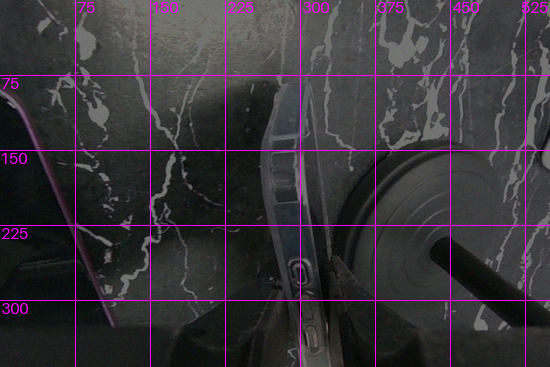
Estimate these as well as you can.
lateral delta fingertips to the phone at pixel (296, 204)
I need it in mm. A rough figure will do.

left: 2 mm

